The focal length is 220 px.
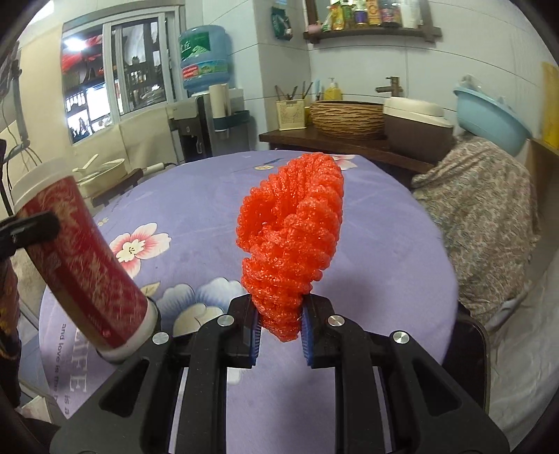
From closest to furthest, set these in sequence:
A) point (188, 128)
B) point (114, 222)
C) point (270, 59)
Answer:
1. point (114, 222)
2. point (270, 59)
3. point (188, 128)

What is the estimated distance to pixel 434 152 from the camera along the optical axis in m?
0.49

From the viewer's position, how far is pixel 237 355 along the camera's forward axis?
2.51 inches

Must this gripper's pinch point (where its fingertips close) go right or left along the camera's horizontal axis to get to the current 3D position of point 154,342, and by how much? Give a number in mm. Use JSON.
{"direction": "left", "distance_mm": 46}

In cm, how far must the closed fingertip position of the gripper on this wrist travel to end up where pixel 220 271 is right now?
14.6

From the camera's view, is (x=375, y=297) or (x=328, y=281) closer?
(x=375, y=297)

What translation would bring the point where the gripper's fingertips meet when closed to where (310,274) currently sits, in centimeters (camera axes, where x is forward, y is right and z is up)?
(-4.7, 1.1, 1.7)

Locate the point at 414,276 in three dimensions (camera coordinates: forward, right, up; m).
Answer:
(0.204, 0.153, -0.057)

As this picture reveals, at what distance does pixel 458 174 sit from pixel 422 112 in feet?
0.68

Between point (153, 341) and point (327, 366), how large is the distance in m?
0.06

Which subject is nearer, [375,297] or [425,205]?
[375,297]

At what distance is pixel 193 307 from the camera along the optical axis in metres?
0.21

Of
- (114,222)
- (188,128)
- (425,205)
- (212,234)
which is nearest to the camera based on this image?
(212,234)

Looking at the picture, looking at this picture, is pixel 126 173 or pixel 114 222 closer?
pixel 114 222

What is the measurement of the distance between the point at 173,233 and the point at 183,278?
0.11 m

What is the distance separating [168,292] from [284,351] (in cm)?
15.7

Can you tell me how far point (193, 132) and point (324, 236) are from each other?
3.703 feet

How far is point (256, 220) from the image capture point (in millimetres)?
98

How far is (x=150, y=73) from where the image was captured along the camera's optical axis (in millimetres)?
889

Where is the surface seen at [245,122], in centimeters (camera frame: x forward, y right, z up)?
(97.9, -17.5, 51.6)

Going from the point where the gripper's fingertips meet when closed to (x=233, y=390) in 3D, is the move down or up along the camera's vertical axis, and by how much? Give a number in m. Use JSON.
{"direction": "down", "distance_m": 0.100}

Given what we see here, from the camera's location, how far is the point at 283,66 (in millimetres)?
908

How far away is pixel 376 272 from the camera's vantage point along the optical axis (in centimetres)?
22.1

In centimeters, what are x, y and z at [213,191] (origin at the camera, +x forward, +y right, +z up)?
(43.0, -13.8, 7.0)

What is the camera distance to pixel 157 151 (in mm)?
1066

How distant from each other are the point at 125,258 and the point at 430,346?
1.398 feet

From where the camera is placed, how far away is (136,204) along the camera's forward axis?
17.53 inches
